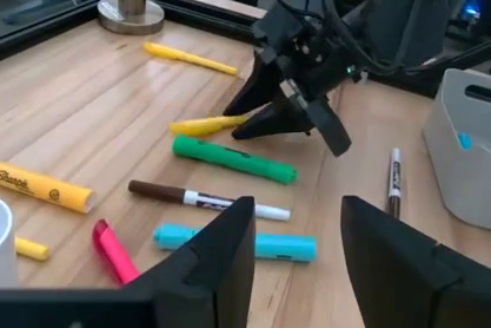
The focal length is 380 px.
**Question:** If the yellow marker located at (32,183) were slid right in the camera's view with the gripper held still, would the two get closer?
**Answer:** Yes

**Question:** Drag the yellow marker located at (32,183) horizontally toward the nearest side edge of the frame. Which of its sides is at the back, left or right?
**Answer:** Right

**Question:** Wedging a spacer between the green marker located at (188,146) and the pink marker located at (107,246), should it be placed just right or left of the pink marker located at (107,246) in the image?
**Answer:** Right

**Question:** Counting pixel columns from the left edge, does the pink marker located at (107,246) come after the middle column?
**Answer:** No

